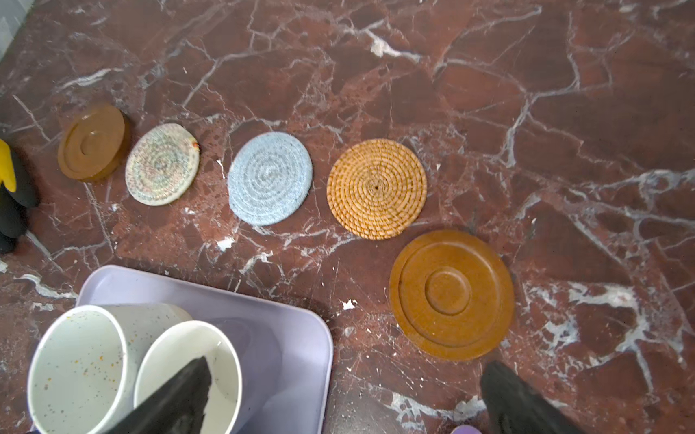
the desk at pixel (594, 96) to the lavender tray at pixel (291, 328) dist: 15.0 in
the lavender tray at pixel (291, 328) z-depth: 10.9 in
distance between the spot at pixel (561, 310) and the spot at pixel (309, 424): 9.7 in
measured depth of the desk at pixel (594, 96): 11.3 in
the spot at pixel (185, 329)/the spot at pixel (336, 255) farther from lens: The spot at pixel (336, 255)
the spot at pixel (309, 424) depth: 10.0 in
